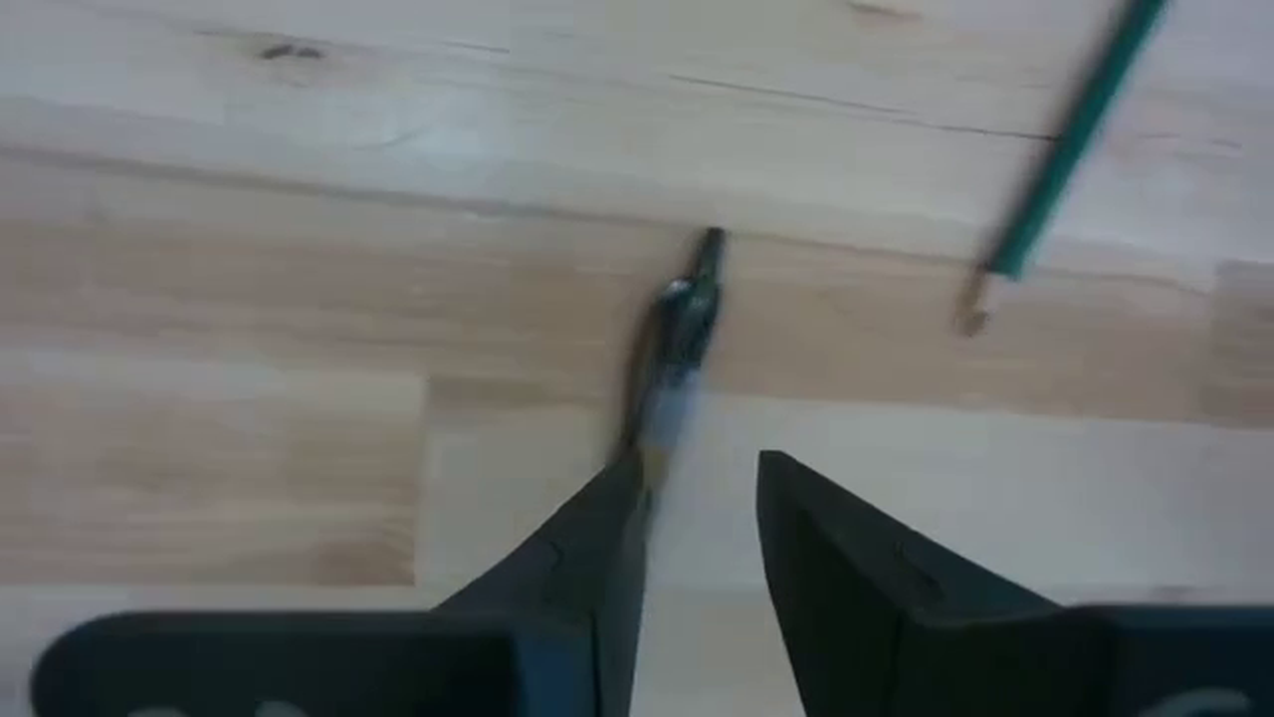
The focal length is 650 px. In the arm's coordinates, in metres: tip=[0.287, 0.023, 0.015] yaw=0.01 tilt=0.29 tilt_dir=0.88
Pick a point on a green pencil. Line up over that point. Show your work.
Green pencil: pixel (1067, 130)
Where the gripper would land: (661, 429)
Offset right in the picture ≈ 0.099 m
Offset up in the picture ≈ 0.067 m
Picture right, in the arm's axes = (cos(yaw), sin(yaw)) = (cos(0.01), sin(0.01)) = (1.000, 0.010)
Picture up, in the arm's axes = (-sin(yaw), cos(yaw)) = (-0.010, 1.000)
Move = offset right · picture right + offset up · picture up = 0.099 · (1.000, 0.010) + 0.067 · (-0.010, 1.000) = (0.098, 0.068) m
Goal = tip + move = (0.287, 0.023) + (0.098, 0.068) = (0.385, 0.091) m
Distance to move = √(0.098² + 0.068²) = 0.119 m
Lined up already (within 0.02 m)? 0.119 ≥ 0.02, so no
